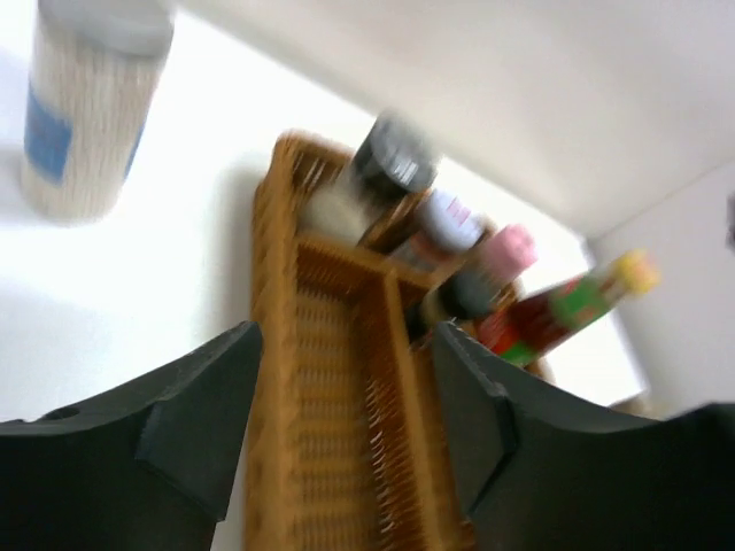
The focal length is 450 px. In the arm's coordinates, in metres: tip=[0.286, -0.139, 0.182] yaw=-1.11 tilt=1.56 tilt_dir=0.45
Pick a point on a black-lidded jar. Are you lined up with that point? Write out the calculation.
Black-lidded jar: at (465, 297)
Spot straight below the gripper: (178, 463)
Error right in the image ≈ 0.146 m
Error up in the image ≈ 0.116 m
Image right, in the arm's axes = (cos(yaw), sin(yaw)) = (cos(-1.11), sin(-1.11)) = (0.445, -0.896)
Image up, in the arm's axes = (-sin(yaw), cos(yaw)) = (0.896, 0.445)
Move = error right × image right + error up × image up = 0.146 × (0.445, -0.896) + 0.116 × (0.896, 0.445) = (0.169, -0.079) m
Goal = tip + move = (0.286, -0.139) + (0.169, -0.079) = (0.455, -0.218) m
Length of the move = √(0.169² + (-0.079)²) = 0.187 m
Lined up (within 0.02 m)? 0.187 ≥ 0.02, so no
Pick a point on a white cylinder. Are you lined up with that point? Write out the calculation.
White cylinder: at (100, 51)
Spot straight below the gripper: (178, 463)
Error right in the image ≈ -0.114 m
Error up in the image ≈ 0.131 m
Image right, in the arm's axes = (cos(yaw), sin(yaw)) = (cos(-1.11), sin(-1.11)) = (0.445, -0.896)
Image up, in the arm's axes = (-sin(yaw), cos(yaw)) = (0.896, 0.445)
Move = error right × image right + error up × image up = -0.114 × (0.445, -0.896) + 0.131 × (0.896, 0.445) = (0.067, 0.160) m
Goal = tip + move = (0.286, -0.139) + (0.067, 0.160) = (0.353, 0.021) m
Length of the move = √(0.067² + 0.160²) = 0.173 m
Lined up (within 0.02 m)? 0.173 ≥ 0.02, so no
